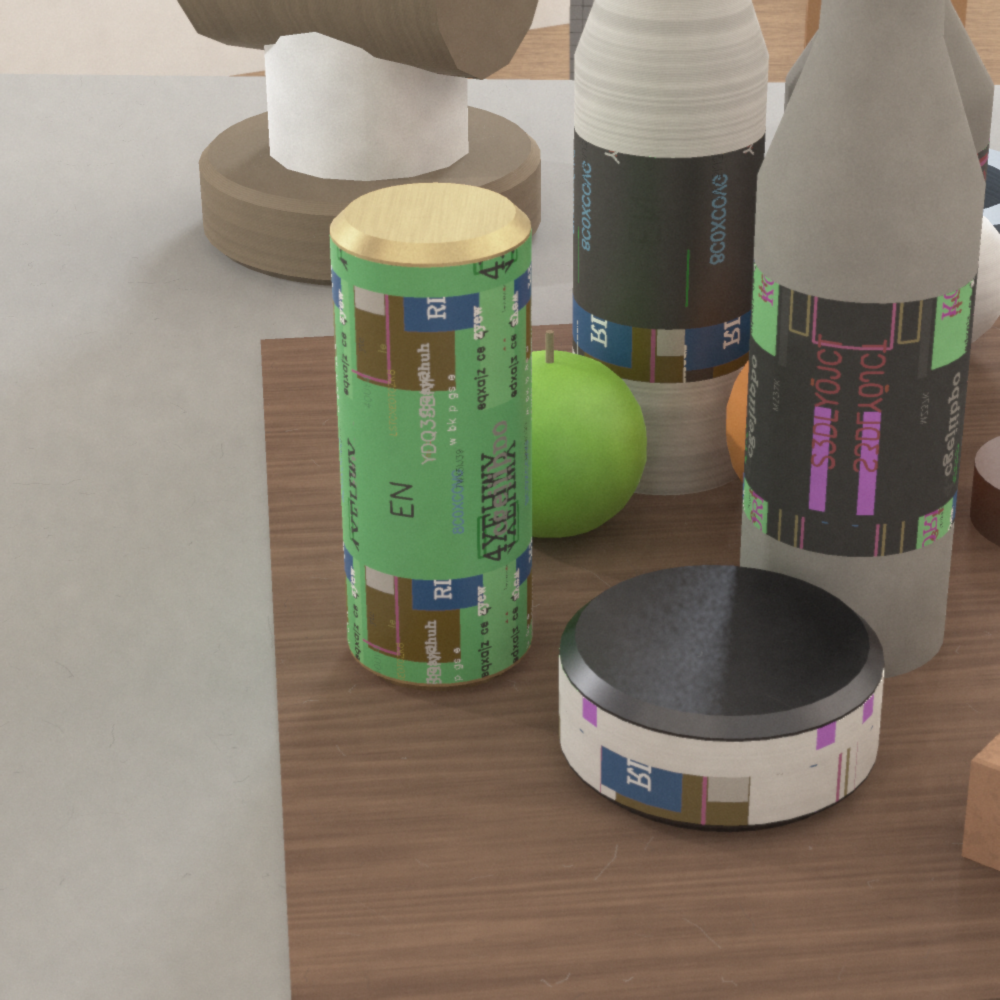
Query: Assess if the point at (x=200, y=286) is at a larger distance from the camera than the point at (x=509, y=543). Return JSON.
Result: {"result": true}
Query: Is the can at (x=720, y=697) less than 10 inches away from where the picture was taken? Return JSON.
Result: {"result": false}
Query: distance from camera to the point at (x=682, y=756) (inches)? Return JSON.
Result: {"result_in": 22.9}
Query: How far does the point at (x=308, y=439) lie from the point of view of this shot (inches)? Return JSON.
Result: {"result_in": 31.4}
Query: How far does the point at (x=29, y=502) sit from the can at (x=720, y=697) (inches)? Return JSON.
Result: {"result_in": 10.9}
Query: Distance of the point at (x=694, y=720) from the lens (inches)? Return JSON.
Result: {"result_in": 22.8}
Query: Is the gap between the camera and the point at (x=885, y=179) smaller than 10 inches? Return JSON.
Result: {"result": false}
